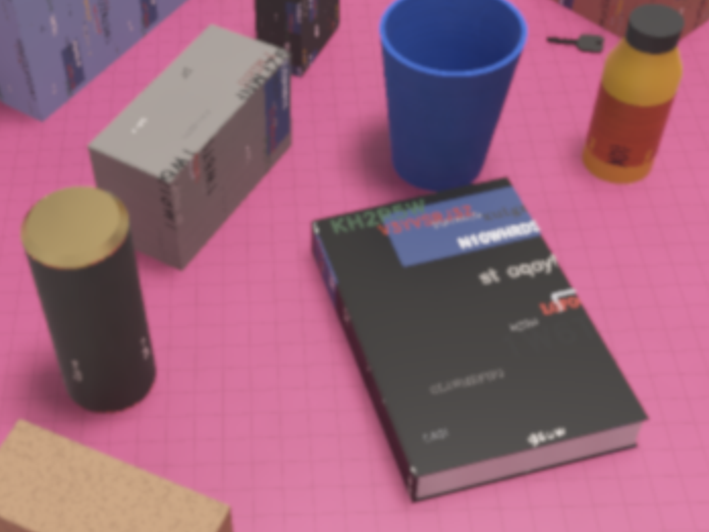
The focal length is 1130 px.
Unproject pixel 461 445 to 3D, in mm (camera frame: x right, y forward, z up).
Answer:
(53, 580, -91)

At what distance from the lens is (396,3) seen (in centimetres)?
68.7

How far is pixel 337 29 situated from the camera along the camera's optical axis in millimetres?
837

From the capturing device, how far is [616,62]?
2.253 ft

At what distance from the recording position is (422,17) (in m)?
0.707

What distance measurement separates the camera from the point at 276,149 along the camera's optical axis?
73.7cm

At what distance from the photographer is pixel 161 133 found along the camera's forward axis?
64.9 cm

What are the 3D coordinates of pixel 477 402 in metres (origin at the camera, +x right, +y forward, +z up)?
(0.063, 0.597, -0.071)

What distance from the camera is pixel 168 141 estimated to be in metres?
0.644

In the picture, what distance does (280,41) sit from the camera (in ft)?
2.578

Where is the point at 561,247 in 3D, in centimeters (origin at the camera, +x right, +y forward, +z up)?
(12.3, 70.5, 1.1)

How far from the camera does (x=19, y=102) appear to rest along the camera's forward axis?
768 millimetres
